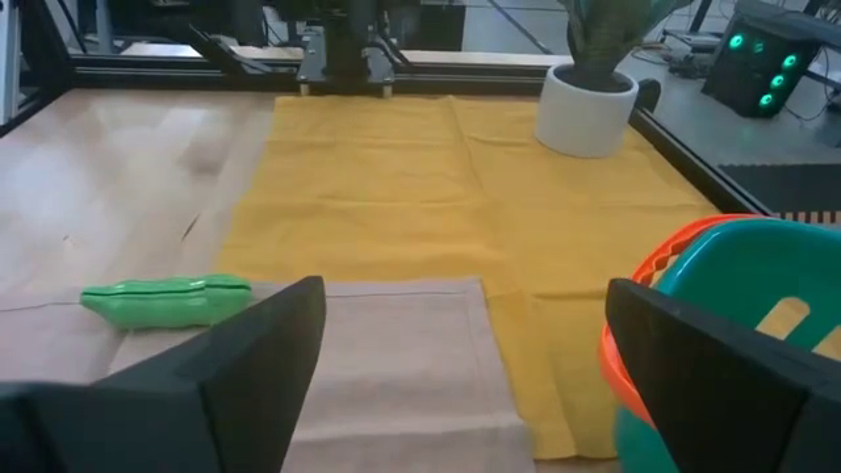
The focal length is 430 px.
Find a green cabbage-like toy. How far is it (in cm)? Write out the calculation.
Location: (174, 302)
Endpoints: (87, 308), (250, 297)
Span in pixels = √((250 − 87)² + (308 − 297)²) = 163 px
Physical span ≈ 9.1 cm
Distance = focal length × physical span / span in pixels = 430 × 9.1 / 163 = 24.0 cm
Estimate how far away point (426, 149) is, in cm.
46.3
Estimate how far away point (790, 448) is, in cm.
5.9
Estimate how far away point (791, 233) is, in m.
0.227
